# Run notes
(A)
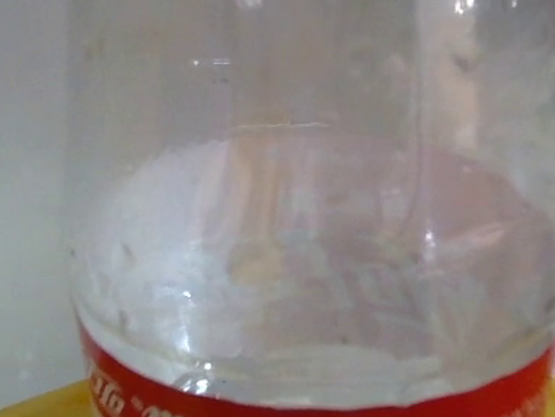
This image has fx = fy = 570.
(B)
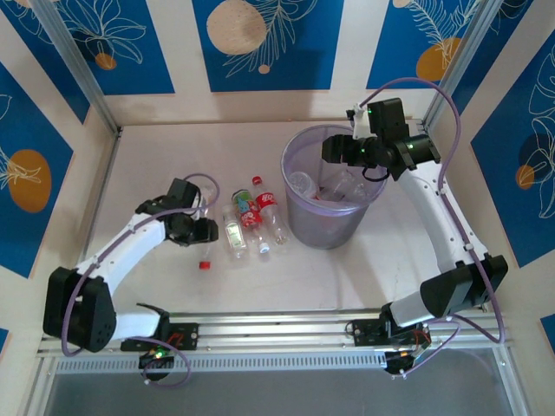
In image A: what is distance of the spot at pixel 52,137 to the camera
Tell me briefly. About 14.9 cm from the camera.
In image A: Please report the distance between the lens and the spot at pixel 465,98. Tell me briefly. I'd estimate 16.0 cm.
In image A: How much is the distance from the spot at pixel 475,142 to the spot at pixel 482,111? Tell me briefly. Somewhere around 1.0 cm.
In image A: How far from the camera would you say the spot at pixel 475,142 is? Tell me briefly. Approximately 16.1 cm.
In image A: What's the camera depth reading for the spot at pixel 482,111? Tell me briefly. It's about 16.2 cm away.
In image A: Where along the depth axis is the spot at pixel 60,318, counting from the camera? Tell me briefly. 16.1 cm from the camera.
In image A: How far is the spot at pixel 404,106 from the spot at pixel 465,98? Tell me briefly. Estimated: 2.0 cm.
